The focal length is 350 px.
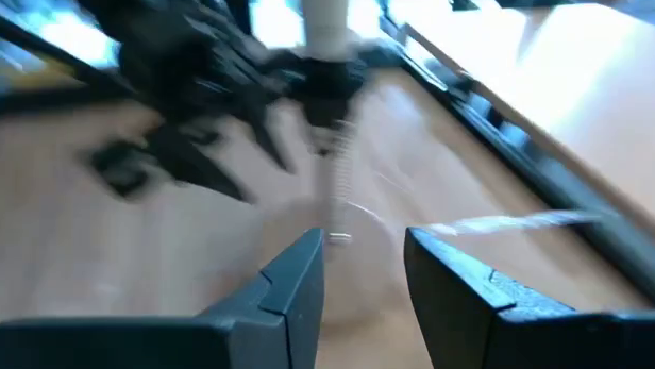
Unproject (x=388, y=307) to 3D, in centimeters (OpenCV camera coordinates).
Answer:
(5.6, 11.3, 31.6)

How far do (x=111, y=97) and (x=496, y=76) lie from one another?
70.4 centimetres

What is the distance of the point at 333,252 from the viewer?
0.354 m

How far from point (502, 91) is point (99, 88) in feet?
2.276

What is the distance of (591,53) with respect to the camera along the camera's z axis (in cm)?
79.1

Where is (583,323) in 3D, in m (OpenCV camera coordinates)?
(0.029, 0.016, 0.039)

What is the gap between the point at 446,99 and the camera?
57.1 cm

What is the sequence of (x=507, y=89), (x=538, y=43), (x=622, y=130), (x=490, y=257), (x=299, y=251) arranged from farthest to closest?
(x=538, y=43) → (x=507, y=89) → (x=622, y=130) → (x=490, y=257) → (x=299, y=251)

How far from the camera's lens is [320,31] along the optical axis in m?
0.176

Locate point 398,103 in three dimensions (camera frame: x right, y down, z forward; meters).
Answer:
(0.118, -0.135, 0.576)

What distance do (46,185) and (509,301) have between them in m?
0.514

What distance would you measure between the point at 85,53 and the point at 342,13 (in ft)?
1.695

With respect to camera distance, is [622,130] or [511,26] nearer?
[622,130]

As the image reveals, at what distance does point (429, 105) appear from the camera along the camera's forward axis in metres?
0.573

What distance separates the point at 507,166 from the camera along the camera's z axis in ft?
1.529

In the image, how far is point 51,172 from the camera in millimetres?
434

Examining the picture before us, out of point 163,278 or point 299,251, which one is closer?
point 299,251

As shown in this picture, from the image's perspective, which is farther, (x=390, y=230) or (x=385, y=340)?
(x=390, y=230)

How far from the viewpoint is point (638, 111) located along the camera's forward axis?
60.9cm

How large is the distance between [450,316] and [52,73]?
0.720 m

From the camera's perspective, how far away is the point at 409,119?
542 mm

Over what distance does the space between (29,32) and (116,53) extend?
1.096 ft

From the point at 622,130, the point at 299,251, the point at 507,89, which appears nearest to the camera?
the point at 299,251
